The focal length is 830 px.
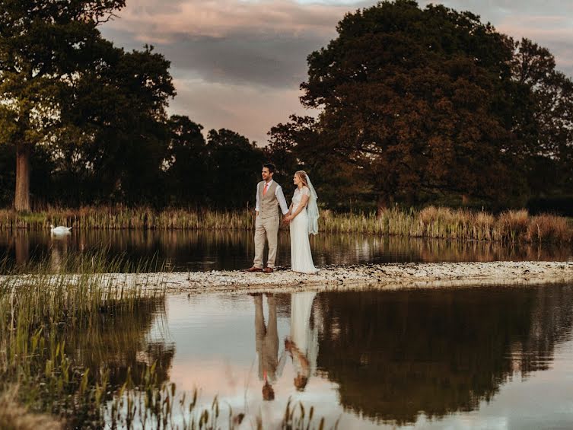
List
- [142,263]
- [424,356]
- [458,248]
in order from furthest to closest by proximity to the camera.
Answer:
[458,248], [142,263], [424,356]

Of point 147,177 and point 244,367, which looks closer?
point 244,367

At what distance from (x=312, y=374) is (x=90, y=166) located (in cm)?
4063

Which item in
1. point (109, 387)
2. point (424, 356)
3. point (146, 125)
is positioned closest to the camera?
point (109, 387)

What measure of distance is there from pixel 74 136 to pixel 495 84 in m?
23.4

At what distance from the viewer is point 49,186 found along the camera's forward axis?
47910mm

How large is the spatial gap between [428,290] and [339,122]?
27076 mm

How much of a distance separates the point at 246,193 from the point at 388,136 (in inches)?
336

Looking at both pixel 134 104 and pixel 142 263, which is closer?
pixel 142 263

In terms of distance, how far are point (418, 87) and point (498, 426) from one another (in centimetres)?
3442

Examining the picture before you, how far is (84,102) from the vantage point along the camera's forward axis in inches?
1769

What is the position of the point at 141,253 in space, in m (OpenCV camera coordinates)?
(-4.52, 1.21, 26.12)

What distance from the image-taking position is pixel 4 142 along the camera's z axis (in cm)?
4402

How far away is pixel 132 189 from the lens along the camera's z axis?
4671 centimetres

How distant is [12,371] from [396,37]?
36.4 metres

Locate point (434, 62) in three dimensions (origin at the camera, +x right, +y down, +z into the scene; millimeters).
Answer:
(7353, -7619, 41419)

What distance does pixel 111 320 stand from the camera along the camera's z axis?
12802 mm

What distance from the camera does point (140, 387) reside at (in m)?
8.39

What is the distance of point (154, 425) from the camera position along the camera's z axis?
7.21m

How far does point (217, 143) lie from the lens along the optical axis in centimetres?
4857

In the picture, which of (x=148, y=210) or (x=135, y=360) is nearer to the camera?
(x=135, y=360)

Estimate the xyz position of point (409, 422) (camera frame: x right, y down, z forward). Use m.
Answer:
(1.11, 1.87, 7.48)

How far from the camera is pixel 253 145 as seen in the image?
48.3 m
